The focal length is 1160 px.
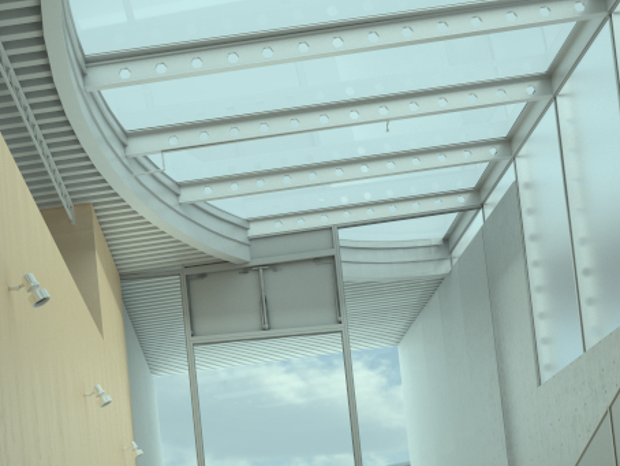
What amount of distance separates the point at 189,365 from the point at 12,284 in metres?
8.21

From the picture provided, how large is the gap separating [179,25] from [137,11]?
45cm

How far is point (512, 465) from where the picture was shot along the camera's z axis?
1441 cm

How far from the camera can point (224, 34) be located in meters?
10.3

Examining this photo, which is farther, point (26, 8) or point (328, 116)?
point (328, 116)

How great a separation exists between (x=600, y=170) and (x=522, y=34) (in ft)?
4.70

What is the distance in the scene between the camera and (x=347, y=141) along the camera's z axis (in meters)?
13.3

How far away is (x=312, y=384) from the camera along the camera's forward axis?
1478 centimetres

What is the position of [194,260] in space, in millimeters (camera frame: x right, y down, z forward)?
(-1448, 359, 14942)

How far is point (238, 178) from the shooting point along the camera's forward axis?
1374 centimetres

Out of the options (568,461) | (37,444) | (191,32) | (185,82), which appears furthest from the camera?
(568,461)

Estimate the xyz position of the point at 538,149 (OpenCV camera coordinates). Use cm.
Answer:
(243, -83, 1302)

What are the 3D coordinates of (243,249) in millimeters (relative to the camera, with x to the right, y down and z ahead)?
(-840, 230, 15139)

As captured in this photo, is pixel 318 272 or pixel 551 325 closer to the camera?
pixel 551 325

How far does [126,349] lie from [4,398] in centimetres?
885

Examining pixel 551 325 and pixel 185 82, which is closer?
pixel 185 82

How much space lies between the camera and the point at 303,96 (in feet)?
39.0

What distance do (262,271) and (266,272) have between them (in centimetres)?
6

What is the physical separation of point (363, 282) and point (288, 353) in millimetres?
1342

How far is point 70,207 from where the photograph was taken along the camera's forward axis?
12.2 m

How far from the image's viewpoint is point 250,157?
43.4 feet

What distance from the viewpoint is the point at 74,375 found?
29.3ft

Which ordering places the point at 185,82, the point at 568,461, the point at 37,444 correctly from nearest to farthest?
the point at 37,444 < the point at 185,82 < the point at 568,461
